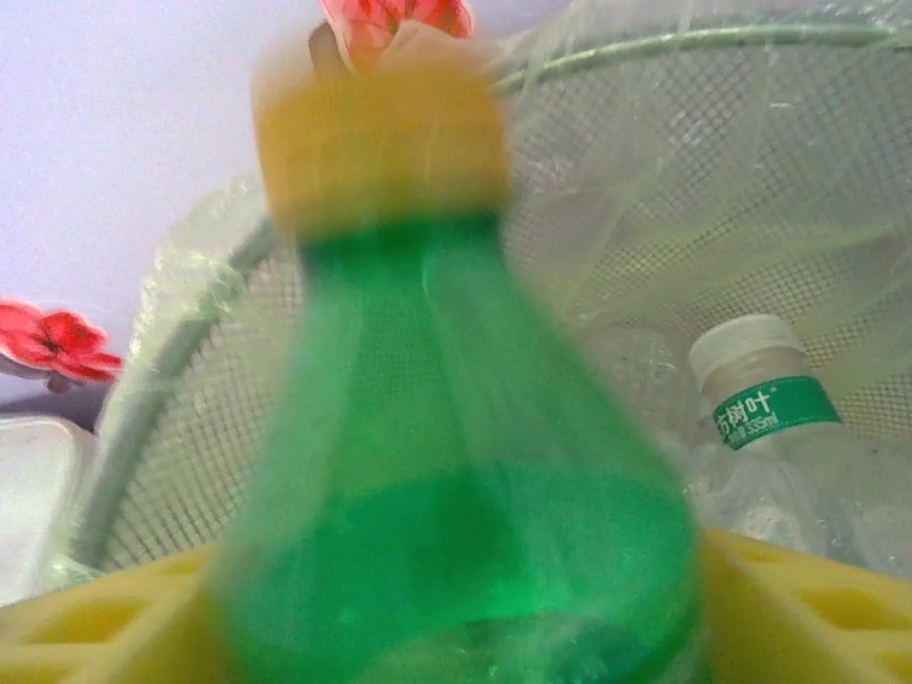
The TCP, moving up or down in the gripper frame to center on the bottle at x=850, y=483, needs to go 4.7 cm down.
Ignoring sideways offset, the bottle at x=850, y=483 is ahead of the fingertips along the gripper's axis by 7.7 cm.
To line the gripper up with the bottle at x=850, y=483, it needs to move 12.7 cm to the right.
